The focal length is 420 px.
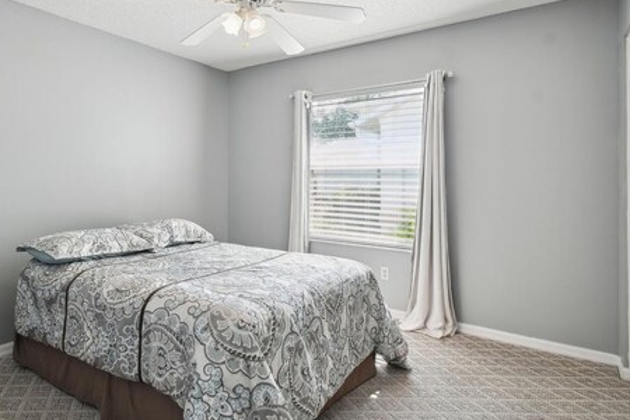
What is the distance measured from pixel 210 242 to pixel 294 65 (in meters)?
2.04

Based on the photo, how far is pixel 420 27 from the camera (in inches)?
138

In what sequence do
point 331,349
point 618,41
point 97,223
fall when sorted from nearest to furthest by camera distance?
point 331,349, point 618,41, point 97,223

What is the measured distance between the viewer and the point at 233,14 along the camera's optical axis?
7.39ft

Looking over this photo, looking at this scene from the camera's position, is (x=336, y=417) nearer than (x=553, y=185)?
Yes

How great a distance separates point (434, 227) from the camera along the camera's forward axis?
3.50 metres

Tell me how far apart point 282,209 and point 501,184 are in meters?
2.09

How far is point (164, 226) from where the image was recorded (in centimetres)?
330

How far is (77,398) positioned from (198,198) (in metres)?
2.36

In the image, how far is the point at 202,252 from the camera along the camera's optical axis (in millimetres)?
3056

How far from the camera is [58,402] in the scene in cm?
234

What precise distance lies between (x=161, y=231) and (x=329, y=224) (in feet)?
5.53

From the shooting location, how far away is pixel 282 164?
441 centimetres

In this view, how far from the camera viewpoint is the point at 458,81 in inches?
136

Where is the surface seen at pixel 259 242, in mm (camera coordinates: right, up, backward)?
(-616, -351, -4646)

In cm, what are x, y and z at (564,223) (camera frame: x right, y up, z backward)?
(174, -8, -316)

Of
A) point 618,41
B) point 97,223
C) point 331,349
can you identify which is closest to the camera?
point 331,349

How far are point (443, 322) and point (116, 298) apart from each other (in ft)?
8.16

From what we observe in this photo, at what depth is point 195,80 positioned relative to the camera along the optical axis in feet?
14.1

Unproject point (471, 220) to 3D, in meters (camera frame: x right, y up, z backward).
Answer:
(1.23, -0.07, -3.51)

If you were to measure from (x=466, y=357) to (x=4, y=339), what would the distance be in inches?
127

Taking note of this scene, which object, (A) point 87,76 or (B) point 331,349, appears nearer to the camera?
(B) point 331,349

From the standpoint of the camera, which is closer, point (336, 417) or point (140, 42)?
point (336, 417)
